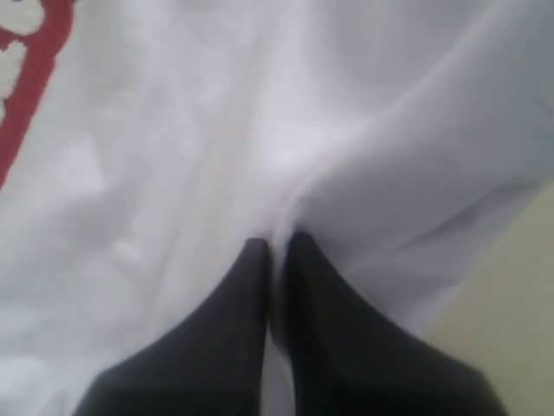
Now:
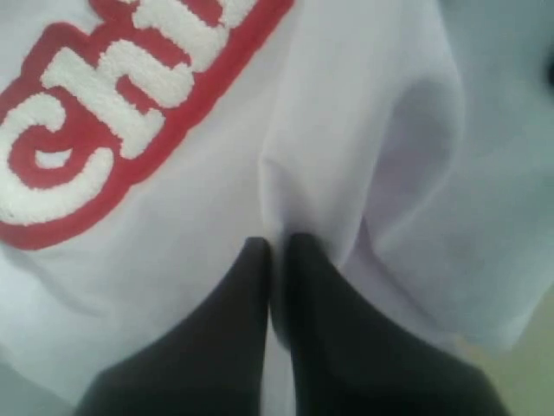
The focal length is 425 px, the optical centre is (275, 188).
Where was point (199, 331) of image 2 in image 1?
on the gripper
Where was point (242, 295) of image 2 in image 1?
on the gripper
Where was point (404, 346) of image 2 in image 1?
on the gripper
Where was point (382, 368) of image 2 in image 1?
on the gripper
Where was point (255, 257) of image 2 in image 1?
on the gripper
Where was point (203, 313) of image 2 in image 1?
on the gripper
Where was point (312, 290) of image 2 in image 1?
on the gripper
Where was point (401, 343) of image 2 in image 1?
on the gripper
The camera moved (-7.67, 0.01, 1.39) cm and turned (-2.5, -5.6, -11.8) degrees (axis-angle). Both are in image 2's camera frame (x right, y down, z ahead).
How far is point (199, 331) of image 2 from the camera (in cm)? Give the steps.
Match in image 1: it moves with the camera, so can't triangulate
Depth by eye ≈ 7.7 cm
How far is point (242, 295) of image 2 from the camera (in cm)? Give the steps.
Match in image 1: it moves with the camera, so can't triangulate
Depth by eye ≈ 9.2 cm
